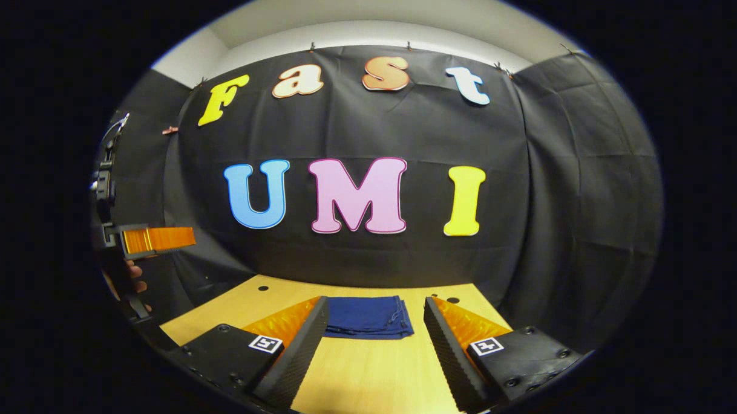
What depth does the camera see the jeans located at (368, 318) at in millimeters? Answer in a sentence. Answer: From where the picture was taken, the jeans located at (368, 318) is about 560 mm away.
Is the spot at pixel (408, 333) located more distant from the camera compared to the spot at pixel (307, 247)? Answer: no
Is the spot at pixel (301, 130) in excess of 550 mm from the lens? Answer: yes
Which is at a greater distance from the camera, the spot at pixel (377, 283) or the spot at pixel (398, 328)? Answer in a sentence. Answer: Between the spot at pixel (398, 328) and the spot at pixel (377, 283), the one that lies farther from the camera is the spot at pixel (377, 283).
What depth would a depth sensor at the camera report for the spot at pixel (365, 91) in millimeters? Answer in a sentence. Answer: The camera is separated from the spot at pixel (365, 91) by 667 mm.
Please tell me the depth of the spot at pixel (462, 85) as seen from the camera. [millimeters] Answer in a sentence. Answer: The spot at pixel (462, 85) lies at roughly 653 mm from the camera.
Next, the distance between the spot at pixel (377, 283) and the jeans located at (368, 318). [millimeters] Answer in a sentence. Answer: The Euclidean distance from the spot at pixel (377, 283) to the jeans located at (368, 318) measures 244 mm.
